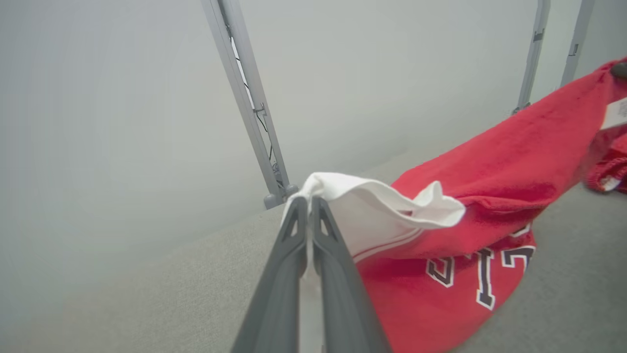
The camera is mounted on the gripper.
Along the camera's viewing axis, pixel (268,208) is 75 centimetres out.
Of pixel (471,44) and pixel (501,166), the camera is closer to pixel (501,166).
Measured in 3D, the distance from pixel (365,127) to pixel (568,312) is 63 centimetres.
Comparing pixel (365,127) and pixel (568,312), the more distant object is pixel (365,127).
The z-distance from the camera to pixel (186,156) is 60 centimetres.
From where the picture was taken, pixel (490,194) is about 19 centimetres away.
The vector from pixel (268,208) to pixel (471,44) has a length of 83 centimetres.
